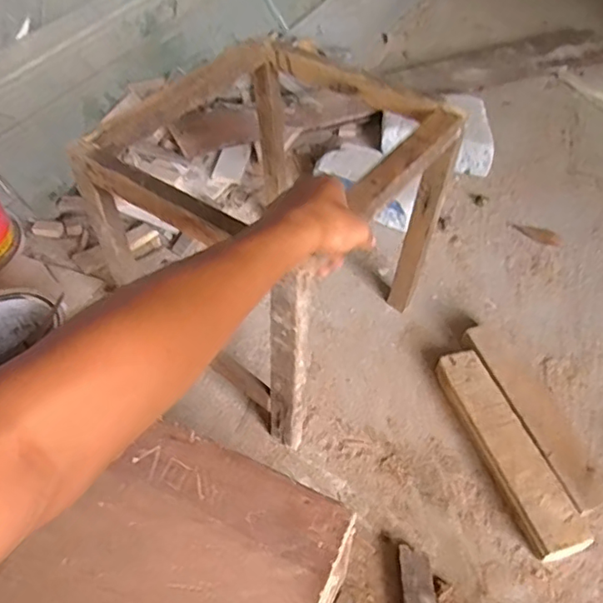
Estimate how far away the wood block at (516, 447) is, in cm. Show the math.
Endpoints: (440, 357), (572, 555)
Physical span ~ 29.6 cm
Span in the image = sqrt((572 - 440)**2 + (555 - 357)**2) = 238 px
Focal length ~ 550 px
Distance from the camera = focal length * physical span / span in the image = 550 * 29.6 / 238 = 68.4 cm
